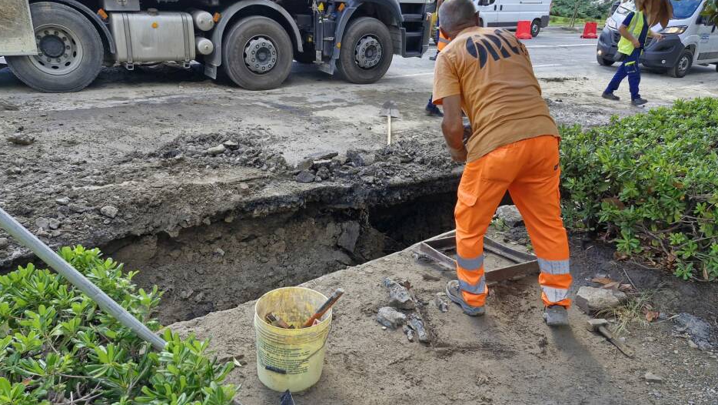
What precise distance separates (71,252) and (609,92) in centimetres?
960

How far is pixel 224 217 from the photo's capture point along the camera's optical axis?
4576 mm

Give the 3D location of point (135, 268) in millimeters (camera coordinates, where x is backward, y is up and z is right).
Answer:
(-4227, -514, -1746)

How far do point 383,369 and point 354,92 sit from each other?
6652 millimetres

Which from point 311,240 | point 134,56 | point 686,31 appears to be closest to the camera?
point 311,240

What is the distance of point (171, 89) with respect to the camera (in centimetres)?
806

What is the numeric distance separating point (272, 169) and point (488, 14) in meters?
13.9

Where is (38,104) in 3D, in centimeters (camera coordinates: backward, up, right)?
(-665, 120, -394)

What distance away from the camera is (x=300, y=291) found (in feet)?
9.14

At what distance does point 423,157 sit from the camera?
225 inches

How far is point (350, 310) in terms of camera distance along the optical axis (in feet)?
11.0

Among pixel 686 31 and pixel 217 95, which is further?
pixel 686 31

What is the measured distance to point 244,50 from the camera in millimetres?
8343

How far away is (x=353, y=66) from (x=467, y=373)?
7.35 meters

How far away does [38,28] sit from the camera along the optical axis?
22.9 feet

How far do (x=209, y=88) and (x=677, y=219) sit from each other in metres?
6.85

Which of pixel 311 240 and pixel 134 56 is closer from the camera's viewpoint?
pixel 311 240

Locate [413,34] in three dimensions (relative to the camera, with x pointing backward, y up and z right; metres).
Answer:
(-9.77, 3.05, 0.99)

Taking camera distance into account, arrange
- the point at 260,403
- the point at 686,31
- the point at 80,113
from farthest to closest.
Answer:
the point at 686,31
the point at 80,113
the point at 260,403

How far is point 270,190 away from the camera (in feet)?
15.7

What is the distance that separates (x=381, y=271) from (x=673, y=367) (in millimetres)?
1842

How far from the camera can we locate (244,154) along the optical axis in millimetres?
5377
